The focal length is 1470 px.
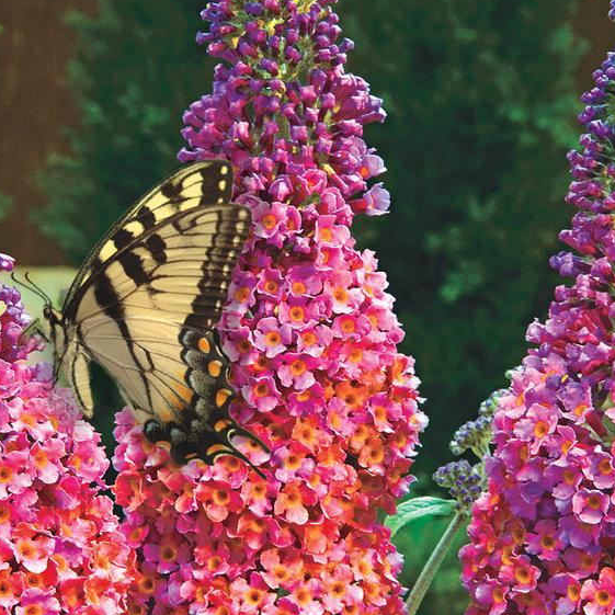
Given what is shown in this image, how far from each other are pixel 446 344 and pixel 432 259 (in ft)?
1.25

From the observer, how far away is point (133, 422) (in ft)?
7.40

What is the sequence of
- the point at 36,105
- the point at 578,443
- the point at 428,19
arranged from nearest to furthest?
the point at 578,443 → the point at 428,19 → the point at 36,105

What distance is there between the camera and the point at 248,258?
85.8 inches

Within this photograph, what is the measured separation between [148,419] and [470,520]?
1.79 ft

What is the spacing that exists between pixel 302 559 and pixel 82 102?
4.42 m

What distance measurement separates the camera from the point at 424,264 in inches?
246

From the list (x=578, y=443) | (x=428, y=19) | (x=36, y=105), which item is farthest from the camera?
(x=36, y=105)

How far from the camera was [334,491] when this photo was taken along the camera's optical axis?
218 cm

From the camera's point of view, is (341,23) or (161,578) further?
(341,23)

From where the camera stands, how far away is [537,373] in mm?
2082

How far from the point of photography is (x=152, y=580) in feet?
7.27

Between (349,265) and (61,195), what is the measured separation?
163 inches

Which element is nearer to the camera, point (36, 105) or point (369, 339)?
point (369, 339)

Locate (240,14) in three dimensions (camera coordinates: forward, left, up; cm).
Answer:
(217, 10, 43)

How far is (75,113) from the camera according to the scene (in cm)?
793

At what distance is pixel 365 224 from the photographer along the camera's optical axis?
229 inches

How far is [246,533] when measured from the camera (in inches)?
84.6

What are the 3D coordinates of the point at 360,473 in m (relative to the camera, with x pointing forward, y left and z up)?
(2.24, -0.08, -0.25)

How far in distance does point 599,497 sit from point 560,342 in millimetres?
243

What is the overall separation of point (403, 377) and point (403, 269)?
395cm

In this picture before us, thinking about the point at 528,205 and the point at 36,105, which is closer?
the point at 528,205

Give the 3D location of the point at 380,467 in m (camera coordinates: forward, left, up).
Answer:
(2.23, -0.11, -0.24)
